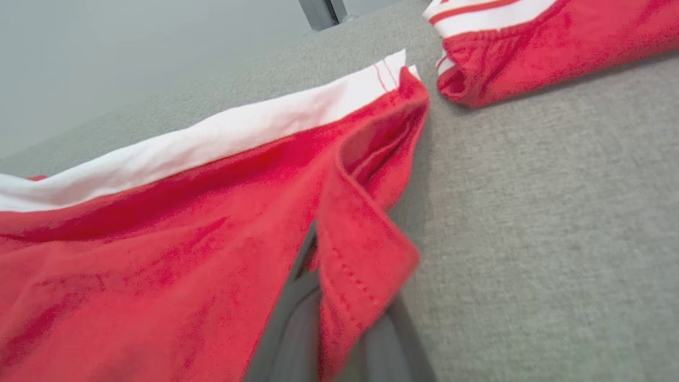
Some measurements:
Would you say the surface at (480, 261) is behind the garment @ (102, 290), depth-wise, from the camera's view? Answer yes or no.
no
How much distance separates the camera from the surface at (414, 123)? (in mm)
I'd estimate 160 millimeters.
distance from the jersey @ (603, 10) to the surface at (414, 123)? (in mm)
The distance is about 94 millimeters.
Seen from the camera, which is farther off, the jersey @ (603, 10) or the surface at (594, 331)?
I think the jersey @ (603, 10).
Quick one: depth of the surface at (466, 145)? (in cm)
That's 15.4 centimeters.
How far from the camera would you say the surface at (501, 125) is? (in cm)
Depth: 15.4 centimeters.
